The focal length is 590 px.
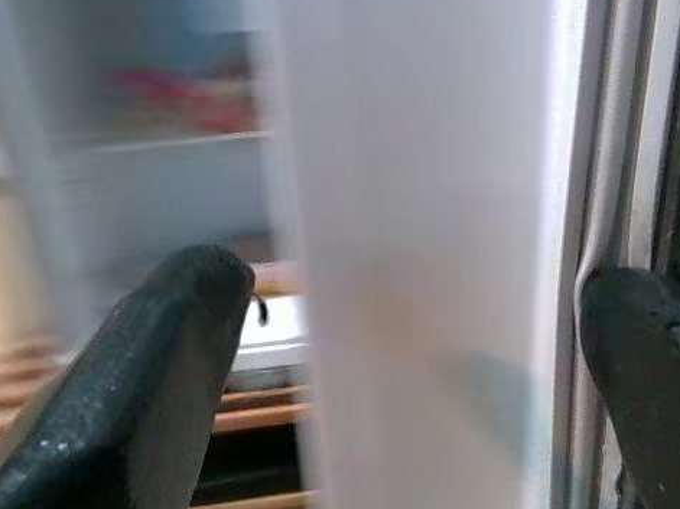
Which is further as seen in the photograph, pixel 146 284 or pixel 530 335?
pixel 530 335

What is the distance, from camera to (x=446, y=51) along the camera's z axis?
100mm

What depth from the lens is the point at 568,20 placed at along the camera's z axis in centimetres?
8.4

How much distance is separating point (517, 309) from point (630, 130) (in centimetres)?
3.9

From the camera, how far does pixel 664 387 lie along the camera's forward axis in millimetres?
74

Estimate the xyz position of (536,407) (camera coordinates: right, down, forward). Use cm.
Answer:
(3.6, 2.8, 10.8)

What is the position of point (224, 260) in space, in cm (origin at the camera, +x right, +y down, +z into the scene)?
(-1.9, 0.1, 9.7)

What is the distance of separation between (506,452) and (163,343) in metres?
0.082

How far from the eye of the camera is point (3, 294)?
0.930 meters

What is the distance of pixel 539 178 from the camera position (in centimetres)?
10.5

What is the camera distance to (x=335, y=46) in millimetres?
103

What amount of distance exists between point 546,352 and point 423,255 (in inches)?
1.11

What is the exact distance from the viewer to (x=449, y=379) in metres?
0.118

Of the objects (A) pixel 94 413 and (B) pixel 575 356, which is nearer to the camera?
(A) pixel 94 413

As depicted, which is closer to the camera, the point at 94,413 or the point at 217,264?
the point at 94,413

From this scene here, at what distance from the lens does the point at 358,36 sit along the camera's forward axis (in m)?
0.101

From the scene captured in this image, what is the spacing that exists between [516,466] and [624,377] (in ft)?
0.157

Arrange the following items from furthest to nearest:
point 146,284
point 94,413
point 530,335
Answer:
point 530,335, point 146,284, point 94,413

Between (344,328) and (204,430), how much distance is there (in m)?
0.040

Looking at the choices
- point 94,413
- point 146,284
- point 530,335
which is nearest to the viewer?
point 94,413

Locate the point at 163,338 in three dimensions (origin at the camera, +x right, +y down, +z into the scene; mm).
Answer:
(-21, 10, 71)

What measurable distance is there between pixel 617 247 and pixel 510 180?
0.024 meters

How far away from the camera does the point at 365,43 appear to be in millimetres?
101
